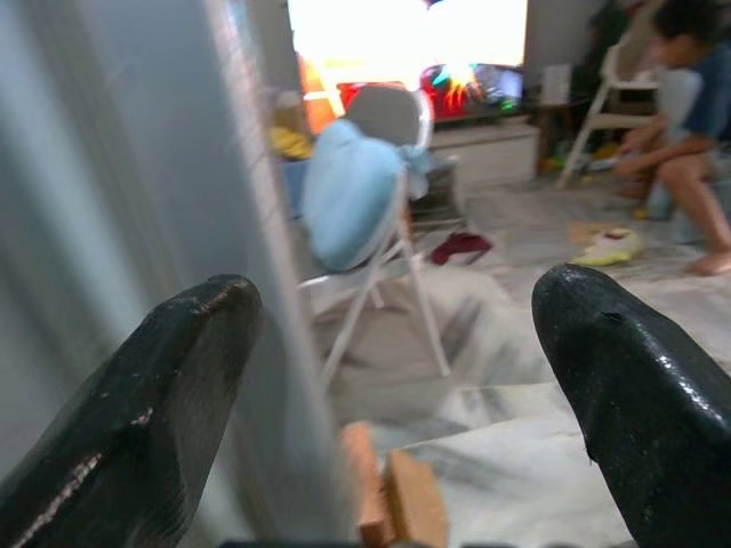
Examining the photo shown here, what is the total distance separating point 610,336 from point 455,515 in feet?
3.159

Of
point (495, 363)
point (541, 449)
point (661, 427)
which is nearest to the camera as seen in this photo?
point (661, 427)

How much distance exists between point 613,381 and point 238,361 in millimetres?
65

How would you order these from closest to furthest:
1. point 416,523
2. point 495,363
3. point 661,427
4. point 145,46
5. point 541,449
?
point 661,427 < point 145,46 < point 416,523 < point 541,449 < point 495,363

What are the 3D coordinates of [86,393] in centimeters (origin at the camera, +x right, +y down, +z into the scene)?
(-3.7, 1.6, 6.0)

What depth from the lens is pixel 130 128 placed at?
0.087m

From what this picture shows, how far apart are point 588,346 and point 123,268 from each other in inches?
3.57

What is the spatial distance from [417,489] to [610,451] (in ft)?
3.048

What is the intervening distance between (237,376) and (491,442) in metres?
1.057

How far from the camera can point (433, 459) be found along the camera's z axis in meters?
1.014

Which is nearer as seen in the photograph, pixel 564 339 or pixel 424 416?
pixel 564 339

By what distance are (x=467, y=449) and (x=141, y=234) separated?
3.438ft

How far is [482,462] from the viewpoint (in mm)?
996

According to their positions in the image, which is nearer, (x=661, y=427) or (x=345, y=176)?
(x=661, y=427)

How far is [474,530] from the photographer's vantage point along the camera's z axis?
2.873 ft

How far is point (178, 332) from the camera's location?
68 mm

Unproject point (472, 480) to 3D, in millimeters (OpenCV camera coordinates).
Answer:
(214, 430, 964)

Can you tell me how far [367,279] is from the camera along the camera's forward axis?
38.89 inches

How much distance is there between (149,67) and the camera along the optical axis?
0.085m

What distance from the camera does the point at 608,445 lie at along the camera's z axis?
0.074m

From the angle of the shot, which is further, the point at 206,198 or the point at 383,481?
the point at 383,481

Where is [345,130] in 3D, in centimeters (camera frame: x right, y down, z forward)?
(-5.6, -33.4, 107.7)

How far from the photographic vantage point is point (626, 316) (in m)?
0.073
